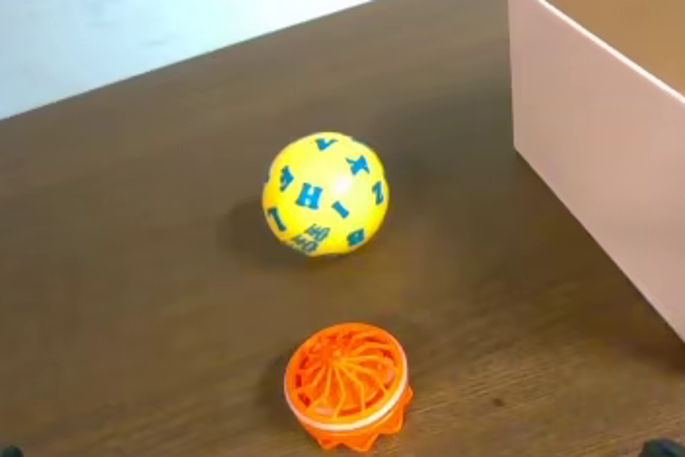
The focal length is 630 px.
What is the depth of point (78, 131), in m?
0.536
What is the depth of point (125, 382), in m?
0.317
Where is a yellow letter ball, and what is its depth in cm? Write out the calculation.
Pixel: (325, 191)
Edges: (263, 194), (388, 194)
Size in pixels = 388 - 263 = 125 px
Physical size ~ 6.2 cm
Distance from the camera = focal length * physical size / size in pixels = 630 * 6.2 / 125 = 31.2 cm
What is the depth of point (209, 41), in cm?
59.1
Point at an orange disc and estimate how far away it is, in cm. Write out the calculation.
Pixel: (347, 382)
Edges: (298, 418), (404, 352)
Size in pixels = sqrt((404 - 298)**2 + (418 - 352)**2) = 125 px
Physical size ~ 5.1 cm
Distance from the camera = focal length * physical size / size in pixels = 630 * 5.1 / 125 = 25.7 cm
